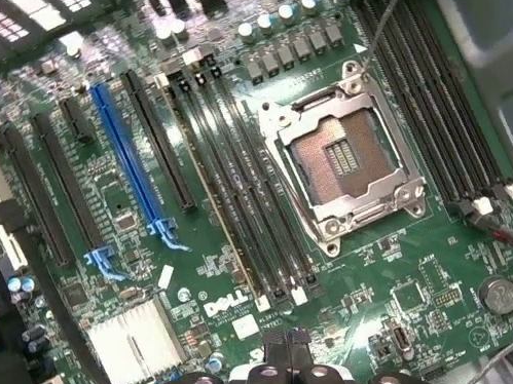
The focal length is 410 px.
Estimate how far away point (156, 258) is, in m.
0.24
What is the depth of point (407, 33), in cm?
23.8
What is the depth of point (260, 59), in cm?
24.3
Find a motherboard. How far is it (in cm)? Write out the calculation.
Pixel: (215, 169)
Edge pixels: (15, 304), (474, 89)
Size in pixels = sqrt((474 - 15)^2 + (304 - 89)^2) = 507 px
Real size ≈ 30.2 cm
Depth = focal length * real size / size in pixels = 410 * 30.2 / 507 = 24.4 cm
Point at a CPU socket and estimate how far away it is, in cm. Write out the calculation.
Pixel: (343, 162)
Edge pixels: (311, 93), (372, 221)
Size in pixels = sqrt((372 - 311)^2 + (221 - 93)^2) = 142 px
Real size ≈ 8.3 cm
Depth = focal length * real size / size in pixels = 410 * 8.3 / 142 = 24.0 cm
